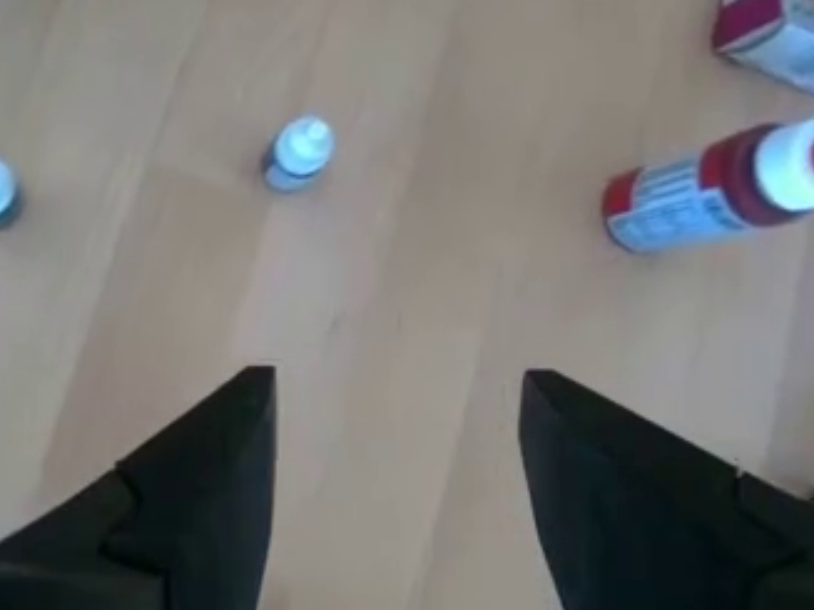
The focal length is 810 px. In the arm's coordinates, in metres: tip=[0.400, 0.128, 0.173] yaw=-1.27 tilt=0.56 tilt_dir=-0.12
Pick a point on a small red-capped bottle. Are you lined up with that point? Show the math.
Small red-capped bottle: at (775, 173)
Spot straight below the gripper: (232, 391)
Offset right in the image ≈ 0.158 m
Offset up in the image ≈ 0.069 m
Image right, in the arm's axes = (cos(yaw), sin(yaw)) = (cos(-1.27), sin(-1.27)) = (0.296, -0.955)
Image up, in the arm's axes = (-sin(yaw), cos(yaw)) = (0.955, 0.296)
Move = offset right × image right + offset up × image up = 0.158 × (0.296, -0.955) + 0.069 × (0.955, 0.296) = (0.113, -0.130) m
Target = tip + move = (0.400, 0.128) + (0.113, -0.130) = (0.513, -0.002) m
Distance to move = √(0.113² + (-0.130)²) = 0.172 m
Lined up (within 0.02 m)? 0.172 ≥ 0.02, so no
